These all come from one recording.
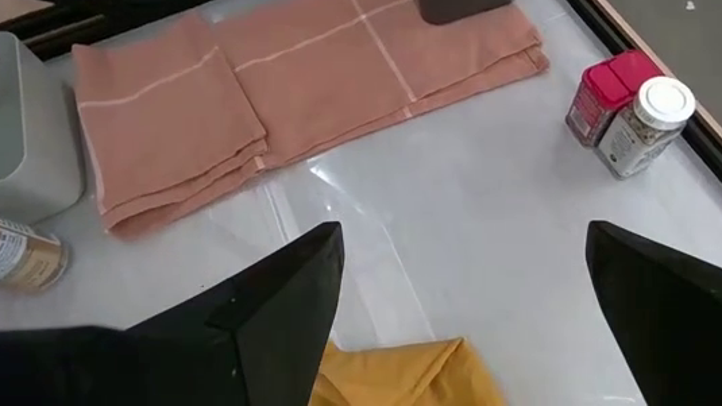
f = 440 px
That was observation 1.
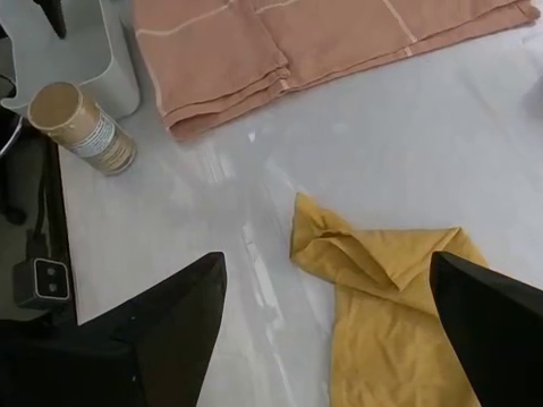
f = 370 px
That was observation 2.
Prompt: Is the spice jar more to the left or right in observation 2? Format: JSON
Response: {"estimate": "left"}

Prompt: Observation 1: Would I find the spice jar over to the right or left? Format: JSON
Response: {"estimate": "right"}

